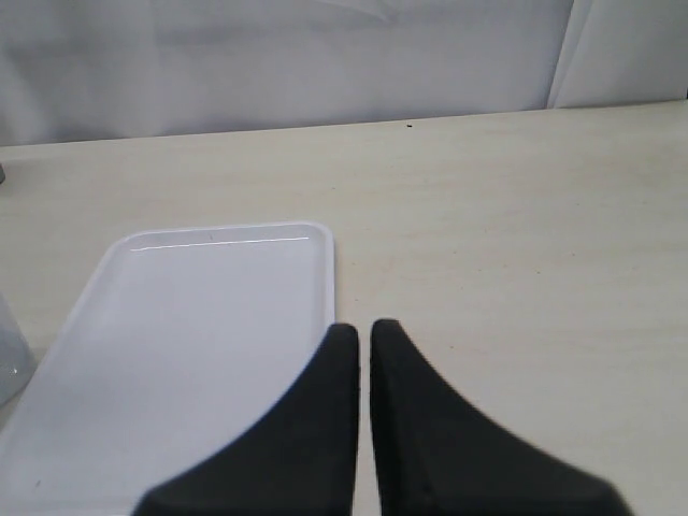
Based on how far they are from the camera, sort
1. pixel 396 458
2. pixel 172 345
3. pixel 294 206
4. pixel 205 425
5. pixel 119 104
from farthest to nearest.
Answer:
pixel 119 104 → pixel 294 206 → pixel 172 345 → pixel 205 425 → pixel 396 458

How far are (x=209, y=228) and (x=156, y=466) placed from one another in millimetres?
225

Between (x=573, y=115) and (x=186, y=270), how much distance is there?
50.6 cm

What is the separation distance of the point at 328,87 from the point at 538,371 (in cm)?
44.5

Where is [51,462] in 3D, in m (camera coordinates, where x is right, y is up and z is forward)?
(-0.167, -0.129, 0.307)

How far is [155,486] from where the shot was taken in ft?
0.954

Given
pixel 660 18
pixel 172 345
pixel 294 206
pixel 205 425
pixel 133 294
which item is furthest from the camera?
pixel 660 18

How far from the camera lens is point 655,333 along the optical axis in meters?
0.359

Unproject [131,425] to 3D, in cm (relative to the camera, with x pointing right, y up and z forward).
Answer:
(-12.8, -11.4, 32.4)

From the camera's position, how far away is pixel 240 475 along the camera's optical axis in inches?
2.33

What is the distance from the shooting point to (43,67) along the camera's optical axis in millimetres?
650

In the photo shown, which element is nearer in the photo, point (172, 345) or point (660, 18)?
point (172, 345)

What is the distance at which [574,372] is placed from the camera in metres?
0.337

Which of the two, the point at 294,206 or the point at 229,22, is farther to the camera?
the point at 229,22

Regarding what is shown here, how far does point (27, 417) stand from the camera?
33.0 cm

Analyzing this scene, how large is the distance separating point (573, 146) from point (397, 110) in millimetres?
215

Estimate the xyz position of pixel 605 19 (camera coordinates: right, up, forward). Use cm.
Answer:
(29.6, 24.5, 60.3)

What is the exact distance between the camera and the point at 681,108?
0.664m

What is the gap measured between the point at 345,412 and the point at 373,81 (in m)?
0.619

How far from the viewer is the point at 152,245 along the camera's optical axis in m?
0.478

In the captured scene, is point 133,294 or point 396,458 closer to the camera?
point 396,458

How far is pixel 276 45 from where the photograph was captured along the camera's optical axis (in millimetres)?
630

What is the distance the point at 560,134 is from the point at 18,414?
23.10 inches
